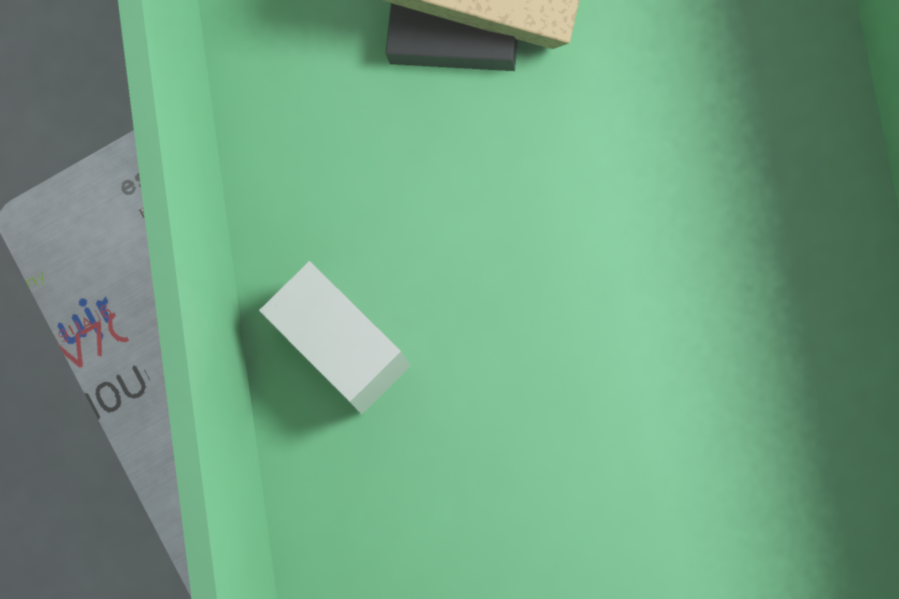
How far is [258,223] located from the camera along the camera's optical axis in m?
1.296

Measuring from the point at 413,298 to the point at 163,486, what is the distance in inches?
6.93

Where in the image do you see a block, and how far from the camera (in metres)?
[335,337], 1.232 metres

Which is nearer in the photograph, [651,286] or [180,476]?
[180,476]

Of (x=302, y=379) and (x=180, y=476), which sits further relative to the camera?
(x=302, y=379)

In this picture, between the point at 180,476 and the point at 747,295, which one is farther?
the point at 747,295

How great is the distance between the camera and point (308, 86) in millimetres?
1310

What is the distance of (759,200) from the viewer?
1266 millimetres

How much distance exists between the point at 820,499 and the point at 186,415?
0.357 m

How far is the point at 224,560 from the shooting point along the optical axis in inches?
43.98

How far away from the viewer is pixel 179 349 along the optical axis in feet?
3.646

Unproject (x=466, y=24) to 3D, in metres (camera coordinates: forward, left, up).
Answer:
(1.286, -0.010, 0.157)

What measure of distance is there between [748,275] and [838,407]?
0.089m

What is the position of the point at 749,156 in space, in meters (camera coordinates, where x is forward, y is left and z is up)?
(1.272, -0.169, 0.081)

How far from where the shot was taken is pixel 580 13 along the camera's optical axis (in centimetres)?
130.2

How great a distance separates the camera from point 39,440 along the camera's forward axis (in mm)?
1286

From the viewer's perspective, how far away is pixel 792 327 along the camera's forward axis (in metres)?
1.249

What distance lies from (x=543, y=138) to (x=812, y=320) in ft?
0.605
